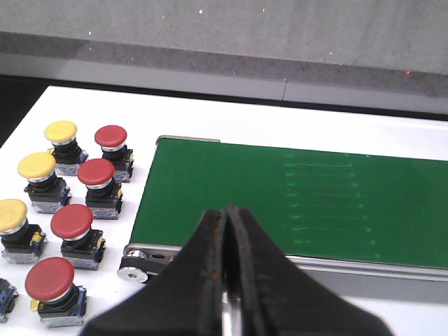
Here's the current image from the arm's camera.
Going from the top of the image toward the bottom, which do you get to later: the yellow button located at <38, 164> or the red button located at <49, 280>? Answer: the red button
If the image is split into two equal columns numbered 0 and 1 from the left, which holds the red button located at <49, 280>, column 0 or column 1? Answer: column 0
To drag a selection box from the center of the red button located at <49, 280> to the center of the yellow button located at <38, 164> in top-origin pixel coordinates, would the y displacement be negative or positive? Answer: negative
